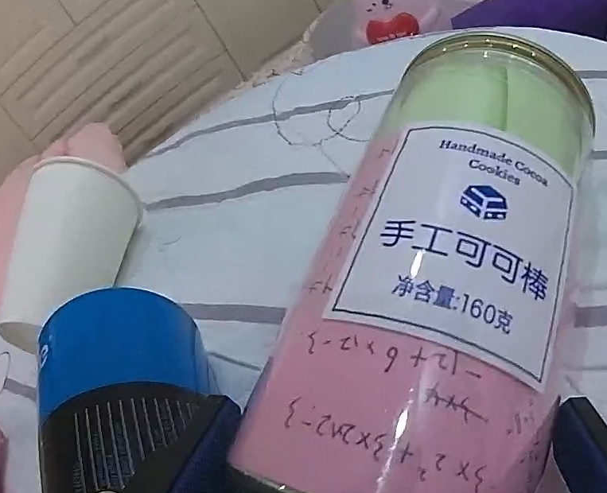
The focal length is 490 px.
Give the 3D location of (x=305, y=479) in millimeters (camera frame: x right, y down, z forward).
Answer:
(-1, 41, 80)

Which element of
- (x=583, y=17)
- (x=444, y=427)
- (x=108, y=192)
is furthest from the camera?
(x=583, y=17)

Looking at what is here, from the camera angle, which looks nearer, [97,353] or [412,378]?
[412,378]

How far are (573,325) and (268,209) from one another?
0.473 feet

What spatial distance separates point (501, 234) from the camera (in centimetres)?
9.6

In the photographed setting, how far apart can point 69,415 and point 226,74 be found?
1837 mm

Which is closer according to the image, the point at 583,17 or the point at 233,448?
the point at 233,448

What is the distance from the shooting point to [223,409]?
4.31 inches

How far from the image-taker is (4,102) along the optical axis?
1.499 metres

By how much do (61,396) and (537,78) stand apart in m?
0.163

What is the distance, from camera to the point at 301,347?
96 mm

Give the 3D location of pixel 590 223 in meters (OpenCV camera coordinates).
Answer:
(0.093, -0.009, 0.142)

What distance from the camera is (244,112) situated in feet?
1.007

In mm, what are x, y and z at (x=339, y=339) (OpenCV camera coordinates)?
(7, 17, 92)

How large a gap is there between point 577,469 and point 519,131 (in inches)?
3.19

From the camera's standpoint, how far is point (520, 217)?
9.9cm

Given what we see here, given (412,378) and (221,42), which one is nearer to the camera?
(412,378)

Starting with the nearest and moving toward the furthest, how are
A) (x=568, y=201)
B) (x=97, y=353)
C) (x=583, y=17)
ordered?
(x=568, y=201) < (x=97, y=353) < (x=583, y=17)

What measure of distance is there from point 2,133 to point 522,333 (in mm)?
1929

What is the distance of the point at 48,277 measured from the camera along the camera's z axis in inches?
8.21

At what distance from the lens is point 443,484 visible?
0.248ft

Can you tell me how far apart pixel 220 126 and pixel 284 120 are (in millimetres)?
55

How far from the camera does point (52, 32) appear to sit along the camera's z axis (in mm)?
1454
